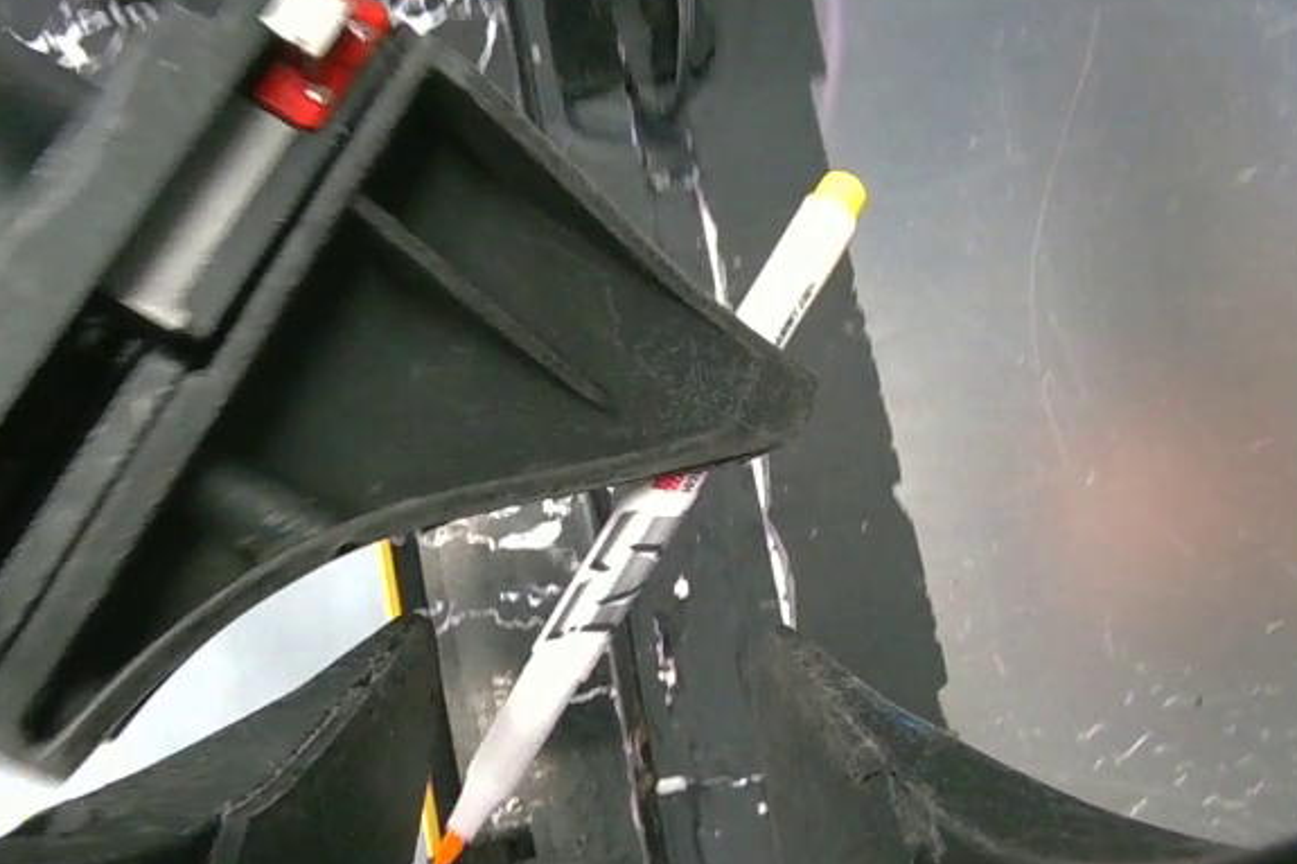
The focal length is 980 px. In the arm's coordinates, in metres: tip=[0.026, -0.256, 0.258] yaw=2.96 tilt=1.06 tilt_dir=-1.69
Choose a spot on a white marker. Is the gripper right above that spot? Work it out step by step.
White marker: at (628, 547)
Where the gripper would land: (593, 634)
Gap right in the picture ≈ 0.005 m
Gap up in the picture ≈ 0.014 m
Picture right, in the arm's axes = (cos(yaw), sin(yaw)) = (cos(2.96), sin(2.96)) = (-0.984, 0.181)
Picture up, in the arm's axes = (-sin(yaw), cos(yaw)) = (-0.181, -0.984)
Move = gap right × picture right + gap up × picture up = 0.005 × (-0.984, 0.181) + 0.014 × (-0.181, -0.984) = (-0.007, -0.013) m
Goal = tip + move = (0.026, -0.256) + (-0.007, -0.013) = (0.019, -0.269) m
Distance to move = √((-0.007)² + (-0.013)²) = 0.015 m
Lined up (within 0.02 m)? 0.015 < 0.02, so yes
